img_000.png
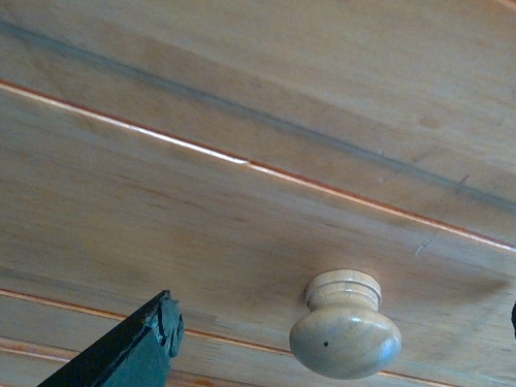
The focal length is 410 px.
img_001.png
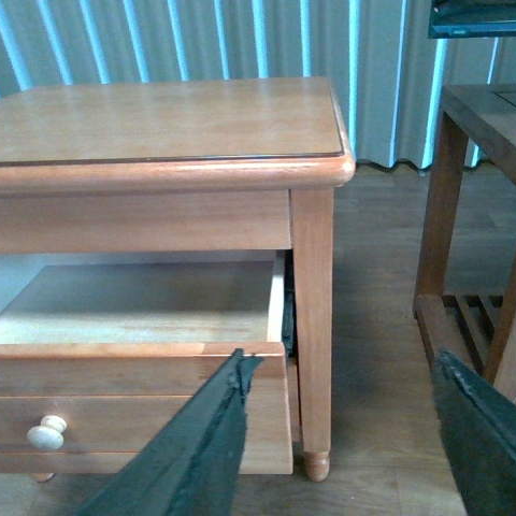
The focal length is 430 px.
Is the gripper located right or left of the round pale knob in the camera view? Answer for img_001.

Right

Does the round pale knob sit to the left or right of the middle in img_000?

Right

